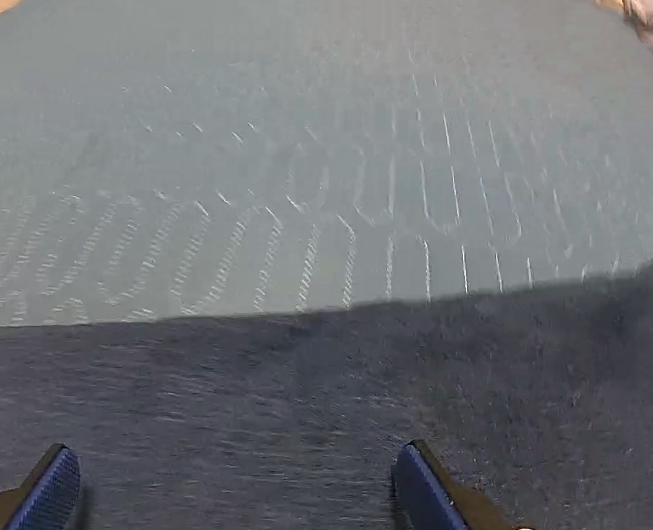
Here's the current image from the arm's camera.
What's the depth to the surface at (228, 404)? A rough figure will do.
About 14 centimetres

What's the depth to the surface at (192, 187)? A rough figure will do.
About 23 centimetres

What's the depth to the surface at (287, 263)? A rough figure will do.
About 20 centimetres

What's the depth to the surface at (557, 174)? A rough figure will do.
About 27 centimetres

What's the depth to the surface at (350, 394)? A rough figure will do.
About 14 centimetres

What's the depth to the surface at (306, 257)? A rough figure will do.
About 20 centimetres

